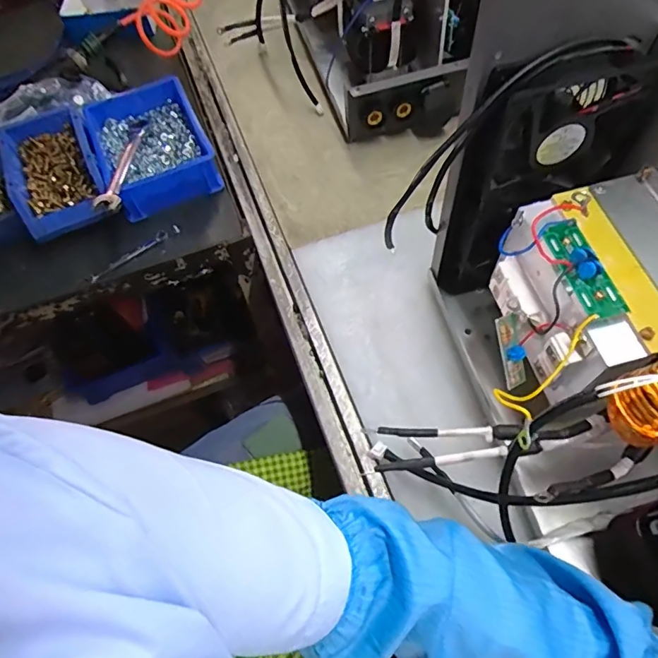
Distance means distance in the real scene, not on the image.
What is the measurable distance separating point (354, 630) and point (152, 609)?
0.157 m

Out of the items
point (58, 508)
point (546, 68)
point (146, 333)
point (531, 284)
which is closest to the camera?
point (58, 508)

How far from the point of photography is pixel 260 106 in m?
0.801

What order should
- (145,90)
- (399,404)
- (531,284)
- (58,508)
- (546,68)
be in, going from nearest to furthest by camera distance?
1. (58,508)
2. (546,68)
3. (531,284)
4. (399,404)
5. (145,90)

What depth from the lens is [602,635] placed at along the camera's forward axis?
1.070 feet

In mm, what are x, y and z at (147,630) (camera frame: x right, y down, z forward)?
(-66, 109, 173)

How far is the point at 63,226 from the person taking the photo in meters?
0.659

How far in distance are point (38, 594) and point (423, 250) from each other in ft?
1.809

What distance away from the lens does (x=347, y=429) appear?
527 millimetres

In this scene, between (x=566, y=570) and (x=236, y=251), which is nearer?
(x=566, y=570)

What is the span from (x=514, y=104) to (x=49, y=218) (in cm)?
60.5

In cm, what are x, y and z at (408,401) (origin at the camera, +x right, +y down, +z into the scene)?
(8.9, 8.1, 53.6)

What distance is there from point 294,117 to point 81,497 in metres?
0.726

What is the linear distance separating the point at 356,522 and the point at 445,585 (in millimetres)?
65

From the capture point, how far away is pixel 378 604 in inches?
11.72

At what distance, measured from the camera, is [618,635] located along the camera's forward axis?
317 mm

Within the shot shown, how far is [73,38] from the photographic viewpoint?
2.835 ft

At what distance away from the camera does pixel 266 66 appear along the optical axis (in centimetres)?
86.9

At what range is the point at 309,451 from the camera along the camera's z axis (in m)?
0.625

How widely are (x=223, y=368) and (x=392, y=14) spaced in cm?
69.8

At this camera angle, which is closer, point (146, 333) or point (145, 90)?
point (145, 90)

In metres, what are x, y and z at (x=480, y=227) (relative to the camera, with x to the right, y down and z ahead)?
(0.153, -0.102, 0.482)

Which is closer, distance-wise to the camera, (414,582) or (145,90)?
(414,582)
